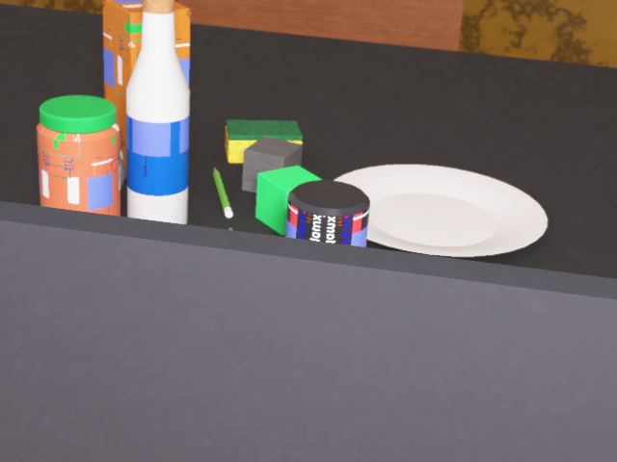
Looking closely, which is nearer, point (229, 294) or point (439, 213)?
point (229, 294)

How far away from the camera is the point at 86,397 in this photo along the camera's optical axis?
50.5cm

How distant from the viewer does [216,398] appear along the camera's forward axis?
494 mm

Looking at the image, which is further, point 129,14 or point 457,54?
point 457,54

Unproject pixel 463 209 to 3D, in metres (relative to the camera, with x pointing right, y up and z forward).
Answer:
(0.166, 0.023, 1.121)

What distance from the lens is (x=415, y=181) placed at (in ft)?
3.832

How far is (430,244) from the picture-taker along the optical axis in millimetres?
1035

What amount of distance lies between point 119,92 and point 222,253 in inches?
27.39

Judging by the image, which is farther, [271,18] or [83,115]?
[271,18]

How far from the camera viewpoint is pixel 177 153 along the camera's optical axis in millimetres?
1001

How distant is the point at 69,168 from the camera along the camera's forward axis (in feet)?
3.056

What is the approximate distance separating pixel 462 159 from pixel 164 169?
42.4cm

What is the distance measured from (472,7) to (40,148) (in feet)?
8.275

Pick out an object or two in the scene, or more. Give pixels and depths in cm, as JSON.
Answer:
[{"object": "pencil", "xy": [223, 194], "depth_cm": 110.5}, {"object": "bottle", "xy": [157, 122], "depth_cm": 97.8}]

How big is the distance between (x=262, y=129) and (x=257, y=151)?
0.107 m

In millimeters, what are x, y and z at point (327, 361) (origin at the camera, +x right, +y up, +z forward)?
(9, -60, 476)

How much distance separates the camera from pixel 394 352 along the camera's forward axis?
468 mm

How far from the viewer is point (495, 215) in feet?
3.642
